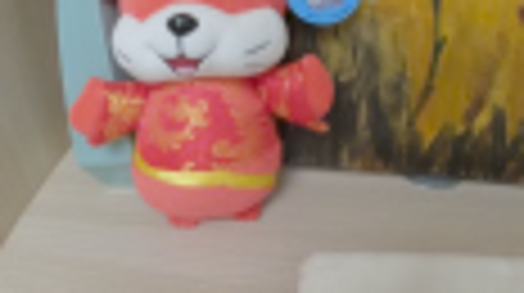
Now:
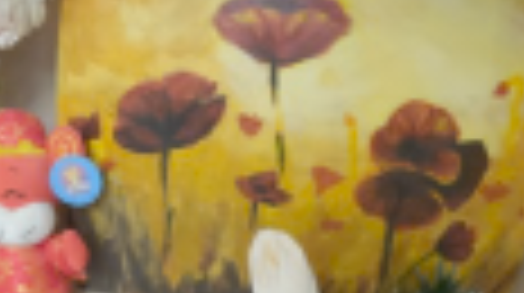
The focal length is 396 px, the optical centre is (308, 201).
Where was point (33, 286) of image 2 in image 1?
[241, 143]
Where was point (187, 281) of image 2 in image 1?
[445, 137]
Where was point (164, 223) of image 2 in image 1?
[430, 56]
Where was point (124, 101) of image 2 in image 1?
out of view
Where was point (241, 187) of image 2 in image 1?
[523, 17]
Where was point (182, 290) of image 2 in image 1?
[436, 150]
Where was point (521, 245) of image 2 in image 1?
out of view
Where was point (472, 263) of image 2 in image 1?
out of view
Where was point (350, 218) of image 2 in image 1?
out of view
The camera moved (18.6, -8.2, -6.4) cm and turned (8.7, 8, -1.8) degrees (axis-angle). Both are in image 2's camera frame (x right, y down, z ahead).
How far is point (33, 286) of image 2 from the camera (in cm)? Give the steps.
Match in image 1: (241, 143)
Lens distortion: too large to triangulate
Depth ≈ 30.1 cm
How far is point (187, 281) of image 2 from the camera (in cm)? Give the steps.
Match in image 1: (445, 137)
Lens distortion: too large to triangulate
Depth ≈ 38.0 cm
